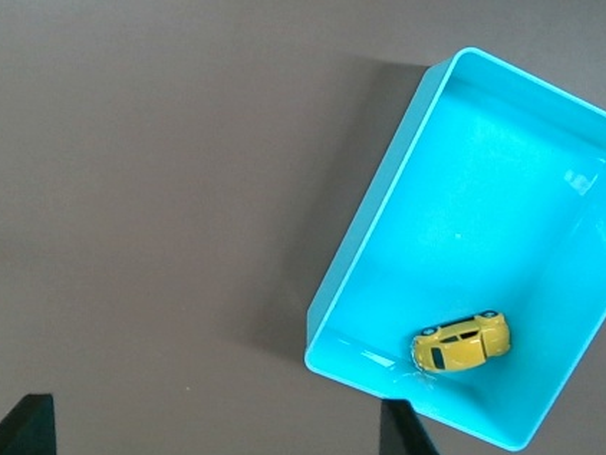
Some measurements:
The estimated length of the car at column 461, row 343 is 106 mm.
Along the camera's viewing axis, the turquoise bin at column 519, row 200 is 593 mm out.
The real-world width of the car at column 461, row 343 is close to 51 mm.
The depth of the car at column 461, row 343 is 594 mm.
